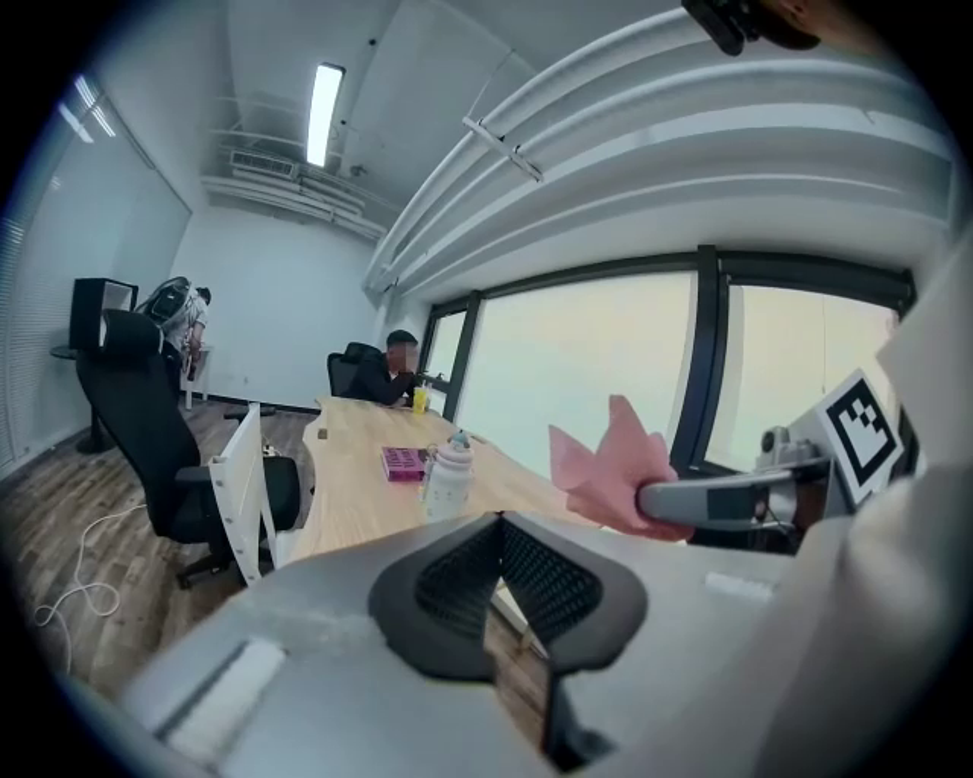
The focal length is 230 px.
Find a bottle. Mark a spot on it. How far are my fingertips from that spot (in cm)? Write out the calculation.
Where the fingertips would meet: pixel (505, 496), depth ≈ 11.0 cm
Bottle: pixel (449, 476), depth ≈ 37.1 cm
Ahead = object depth - fingertip depth = 37.1 - 11.0 = 26.1 cm
Right of the fingertips ≈ -7.6 cm
Down from the fingertips ≈ 9.1 cm
Total distance = √(ahead² + right² + down²) = √(26.1² + (-7.6)² + 9.1²) = 28.7 cm
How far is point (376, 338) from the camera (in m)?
2.88
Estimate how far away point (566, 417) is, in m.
1.18
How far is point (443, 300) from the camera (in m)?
2.32
